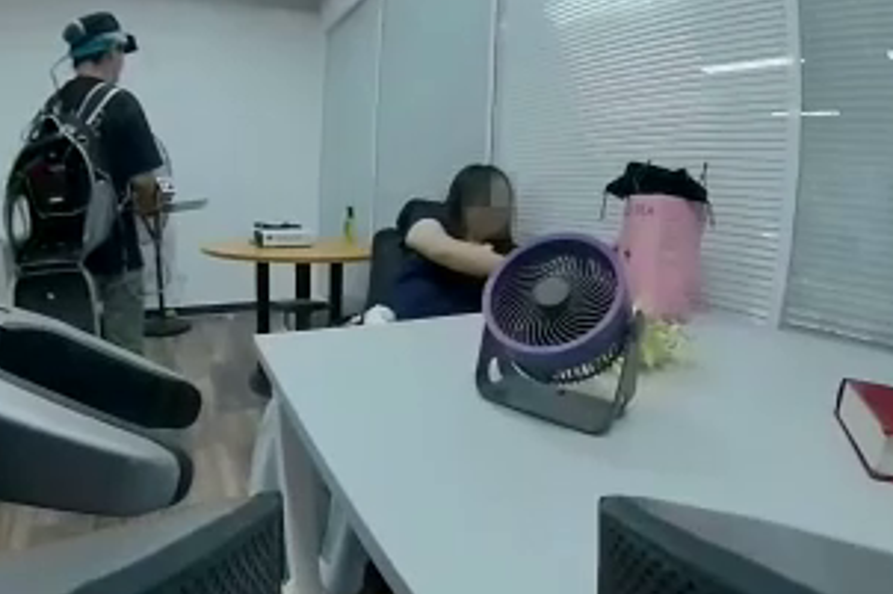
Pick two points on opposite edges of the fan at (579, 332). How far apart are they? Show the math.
True size ≈ 15.4 cm
Opposite edges: (487, 325), (637, 338)
Size in pixels = √((637 − 487)² + (338 − 325)²) = 151 px
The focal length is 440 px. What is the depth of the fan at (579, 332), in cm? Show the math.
Distance from the camera = focal length × true size ÷ size in pixels = 440 × 15.4 ÷ 151 = 44.9 cm
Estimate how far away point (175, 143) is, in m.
3.257
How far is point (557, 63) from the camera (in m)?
1.411
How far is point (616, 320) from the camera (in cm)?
39.9
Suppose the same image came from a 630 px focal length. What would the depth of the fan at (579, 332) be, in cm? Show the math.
Distance from the camera = focal length × true size ÷ size in pixels = 630 × 15.4 ÷ 151 = 64.3 cm
